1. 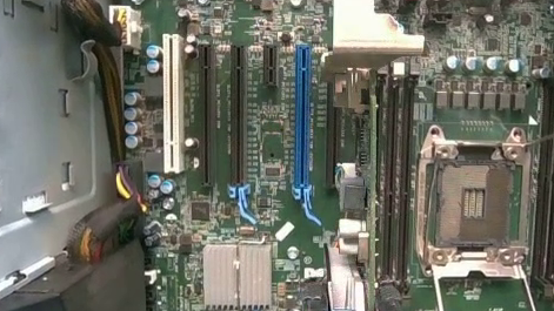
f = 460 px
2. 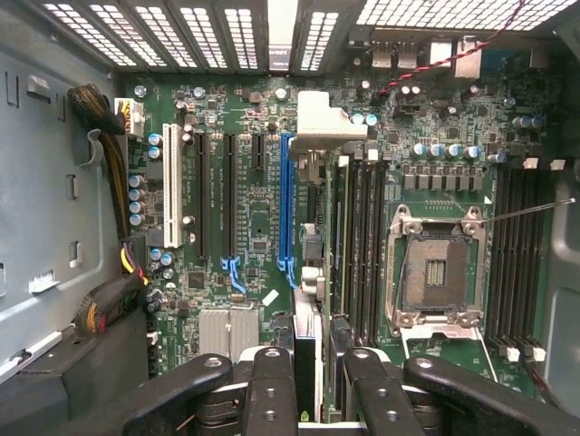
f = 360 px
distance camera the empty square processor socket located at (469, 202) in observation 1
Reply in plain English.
The camera depth at the empty square processor socket located at (469, 202) in observation 1 is 31.1cm.
